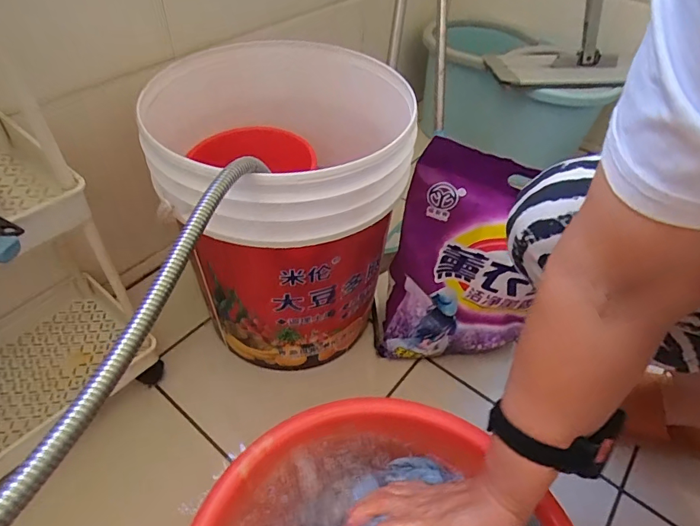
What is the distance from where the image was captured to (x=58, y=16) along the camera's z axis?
45.4 centimetres

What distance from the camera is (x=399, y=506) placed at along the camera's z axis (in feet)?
1.38

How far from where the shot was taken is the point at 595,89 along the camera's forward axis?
2.879 feet

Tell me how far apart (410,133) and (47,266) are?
0.53 metres

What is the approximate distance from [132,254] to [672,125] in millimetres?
735

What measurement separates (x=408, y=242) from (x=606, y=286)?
328 millimetres

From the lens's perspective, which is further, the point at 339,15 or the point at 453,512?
the point at 339,15

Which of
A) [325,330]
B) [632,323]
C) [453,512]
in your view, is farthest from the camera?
[325,330]

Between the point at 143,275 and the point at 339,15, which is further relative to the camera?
the point at 339,15

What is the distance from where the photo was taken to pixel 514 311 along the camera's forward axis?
2.087ft

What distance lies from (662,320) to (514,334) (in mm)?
387

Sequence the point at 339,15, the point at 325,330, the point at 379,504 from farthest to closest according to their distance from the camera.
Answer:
the point at 339,15, the point at 325,330, the point at 379,504

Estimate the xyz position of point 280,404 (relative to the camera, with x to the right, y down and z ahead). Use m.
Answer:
(-0.118, 0.236, 0.737)

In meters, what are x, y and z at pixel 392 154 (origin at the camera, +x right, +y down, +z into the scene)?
(0.041, -0.107, 0.448)

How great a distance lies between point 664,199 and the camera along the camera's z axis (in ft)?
0.76

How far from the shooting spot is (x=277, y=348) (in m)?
0.62

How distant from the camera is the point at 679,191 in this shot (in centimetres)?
22.4

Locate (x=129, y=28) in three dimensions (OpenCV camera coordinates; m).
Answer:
(-0.249, -0.263, 0.498)

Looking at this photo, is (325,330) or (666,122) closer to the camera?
(666,122)

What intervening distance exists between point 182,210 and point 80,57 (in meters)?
0.26

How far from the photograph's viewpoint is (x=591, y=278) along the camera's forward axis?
0.30 metres

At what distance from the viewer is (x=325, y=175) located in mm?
405

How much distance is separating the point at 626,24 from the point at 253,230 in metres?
0.92
